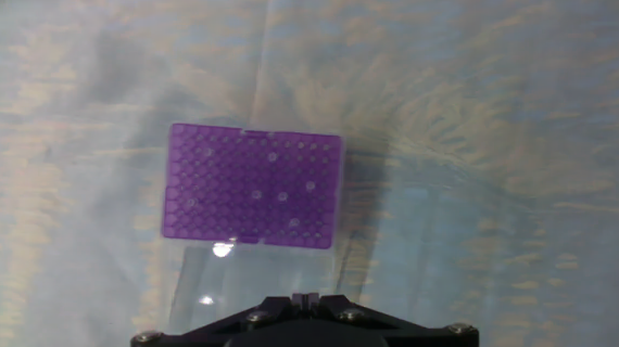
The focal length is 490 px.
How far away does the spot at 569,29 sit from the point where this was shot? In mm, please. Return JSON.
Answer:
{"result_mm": 372}
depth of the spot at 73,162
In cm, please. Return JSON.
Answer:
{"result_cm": 38.1}
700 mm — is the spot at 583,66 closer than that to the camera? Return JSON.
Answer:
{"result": true}
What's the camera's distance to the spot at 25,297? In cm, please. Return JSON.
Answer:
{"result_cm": 39.0}
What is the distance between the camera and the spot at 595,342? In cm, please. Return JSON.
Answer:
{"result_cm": 38.8}
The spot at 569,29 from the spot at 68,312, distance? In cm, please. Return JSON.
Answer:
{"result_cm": 44.4}
